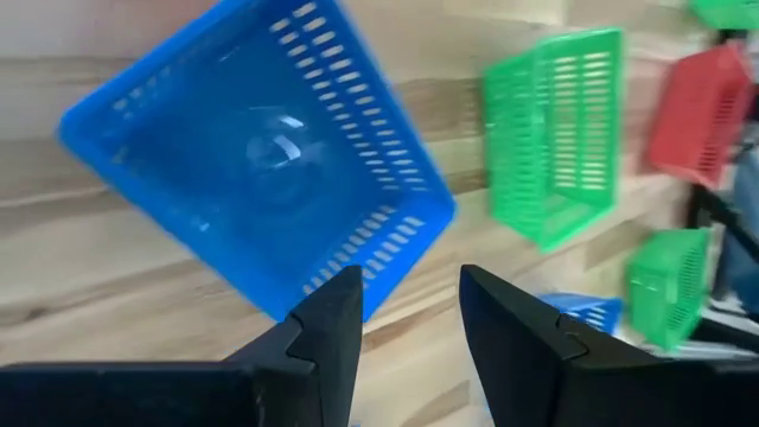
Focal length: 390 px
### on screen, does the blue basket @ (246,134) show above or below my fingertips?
above

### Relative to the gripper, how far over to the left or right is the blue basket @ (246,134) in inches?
left by 3.3 inches

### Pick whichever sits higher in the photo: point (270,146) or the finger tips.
point (270,146)

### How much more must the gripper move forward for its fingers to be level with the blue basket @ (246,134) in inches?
about 4.5 inches

